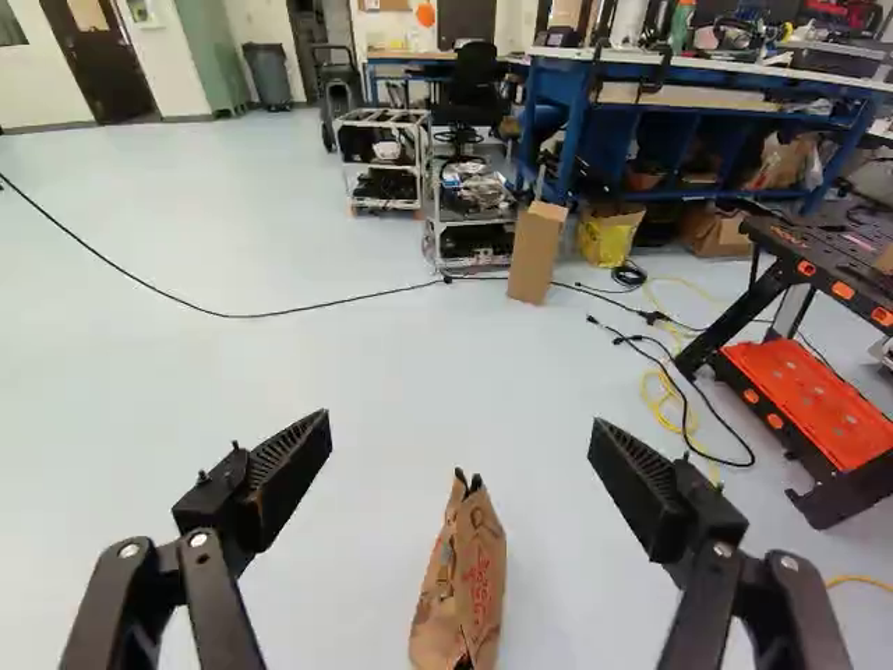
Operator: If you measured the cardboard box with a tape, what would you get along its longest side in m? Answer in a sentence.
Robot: It's 0.47m long.
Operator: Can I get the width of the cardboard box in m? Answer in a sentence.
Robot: I'd estimate 0.20m.
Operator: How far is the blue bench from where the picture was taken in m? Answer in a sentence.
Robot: The depth is 1.50m.
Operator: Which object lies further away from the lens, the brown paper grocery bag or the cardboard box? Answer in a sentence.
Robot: The cardboard box is deeper.
